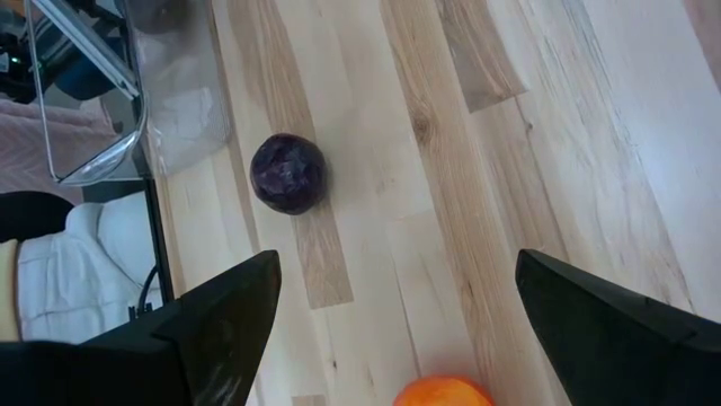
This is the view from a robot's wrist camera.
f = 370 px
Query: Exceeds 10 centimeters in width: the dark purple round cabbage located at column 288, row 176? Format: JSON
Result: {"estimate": false}
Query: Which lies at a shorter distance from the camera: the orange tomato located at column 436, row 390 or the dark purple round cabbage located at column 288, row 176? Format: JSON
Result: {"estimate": "orange tomato"}
